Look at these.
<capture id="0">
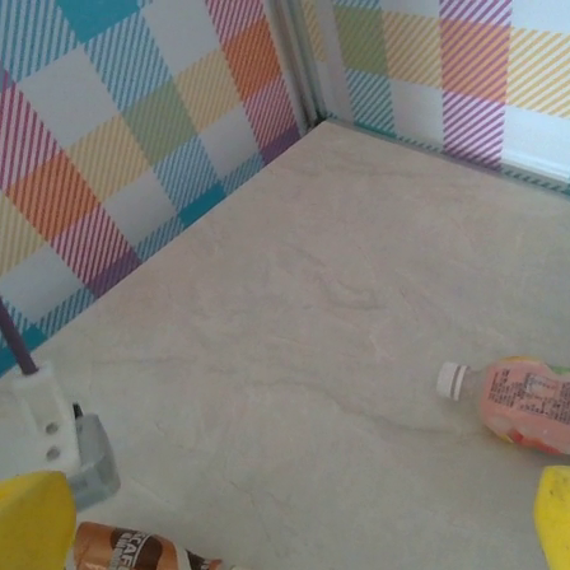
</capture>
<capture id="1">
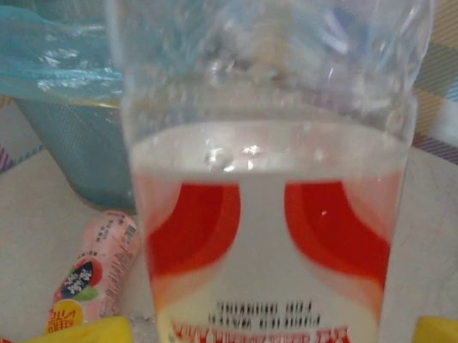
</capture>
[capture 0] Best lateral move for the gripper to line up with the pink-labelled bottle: right.
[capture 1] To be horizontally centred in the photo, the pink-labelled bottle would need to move right.
